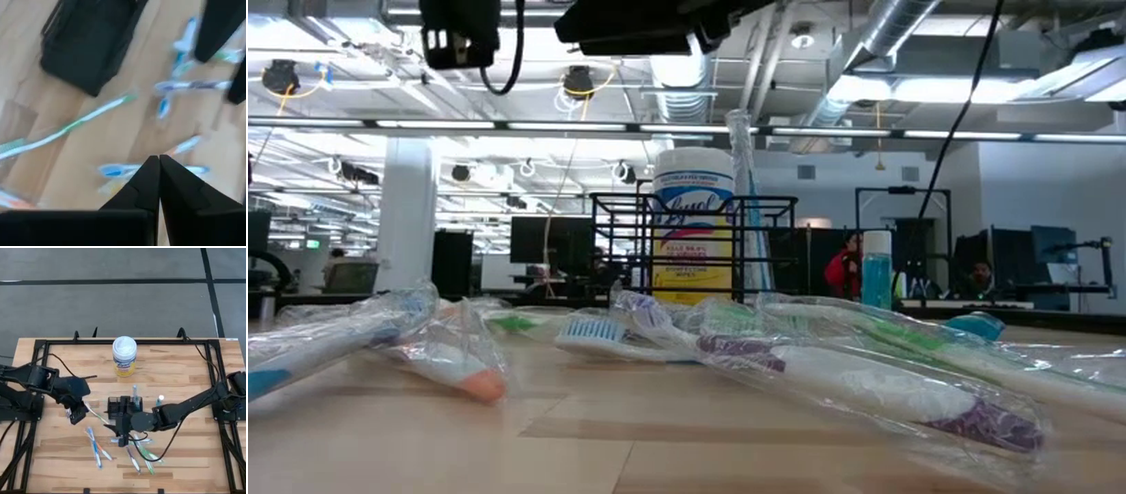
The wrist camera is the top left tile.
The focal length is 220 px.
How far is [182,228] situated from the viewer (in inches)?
2.64

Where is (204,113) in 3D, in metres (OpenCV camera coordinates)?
(0.136, -0.016, 0.359)

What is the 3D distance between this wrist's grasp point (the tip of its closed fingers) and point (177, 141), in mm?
240

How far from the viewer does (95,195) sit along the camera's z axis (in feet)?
0.97

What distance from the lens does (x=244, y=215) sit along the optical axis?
0.114ft

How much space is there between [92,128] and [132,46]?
0.437 ft

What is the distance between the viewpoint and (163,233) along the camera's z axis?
1.054ft

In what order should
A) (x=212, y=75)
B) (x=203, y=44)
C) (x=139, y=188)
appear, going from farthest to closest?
1. (x=212, y=75)
2. (x=203, y=44)
3. (x=139, y=188)

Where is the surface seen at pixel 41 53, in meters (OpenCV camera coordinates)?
(-0.101, -0.087, 0.285)

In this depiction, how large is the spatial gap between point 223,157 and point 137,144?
0.529 feet

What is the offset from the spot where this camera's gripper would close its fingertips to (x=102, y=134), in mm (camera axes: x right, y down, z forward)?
(-46, -5, 195)

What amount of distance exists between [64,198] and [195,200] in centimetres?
25.1

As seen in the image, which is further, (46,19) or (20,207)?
(46,19)

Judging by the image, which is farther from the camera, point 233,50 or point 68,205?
point 233,50

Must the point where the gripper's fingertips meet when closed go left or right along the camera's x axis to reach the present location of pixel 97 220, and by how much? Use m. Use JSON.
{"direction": "left", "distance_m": 0.023}

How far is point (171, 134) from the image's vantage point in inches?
13.24

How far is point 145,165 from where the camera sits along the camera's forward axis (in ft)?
0.30

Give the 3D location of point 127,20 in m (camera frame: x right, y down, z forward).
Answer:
(0.007, -0.144, 0.314)

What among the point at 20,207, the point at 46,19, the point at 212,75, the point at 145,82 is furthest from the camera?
the point at 212,75

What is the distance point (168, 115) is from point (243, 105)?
0.16 m

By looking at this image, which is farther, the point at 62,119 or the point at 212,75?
the point at 212,75

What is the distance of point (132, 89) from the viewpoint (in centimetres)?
32.1

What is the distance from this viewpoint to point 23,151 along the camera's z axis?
271 mm

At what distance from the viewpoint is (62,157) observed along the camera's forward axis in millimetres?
285

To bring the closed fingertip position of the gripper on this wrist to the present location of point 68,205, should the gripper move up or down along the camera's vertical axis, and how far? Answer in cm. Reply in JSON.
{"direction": "down", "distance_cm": 8.5}

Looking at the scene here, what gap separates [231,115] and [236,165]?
0.09 metres

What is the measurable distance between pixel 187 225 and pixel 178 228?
10 millimetres
